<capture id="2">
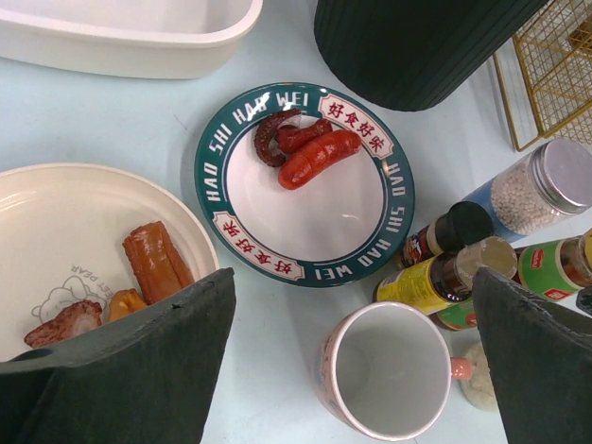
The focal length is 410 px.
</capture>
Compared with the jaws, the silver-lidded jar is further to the right in the image.
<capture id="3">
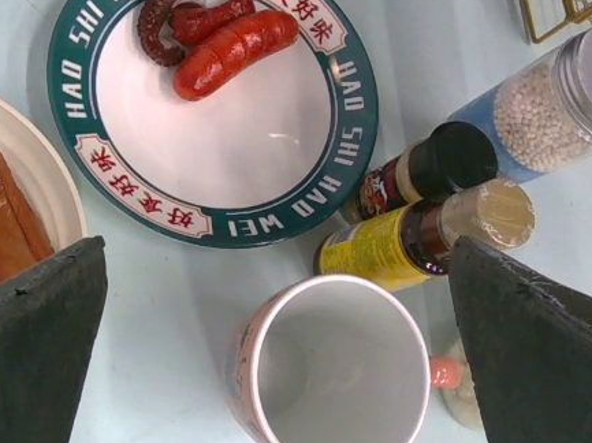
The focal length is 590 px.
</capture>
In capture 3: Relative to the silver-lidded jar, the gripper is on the left.
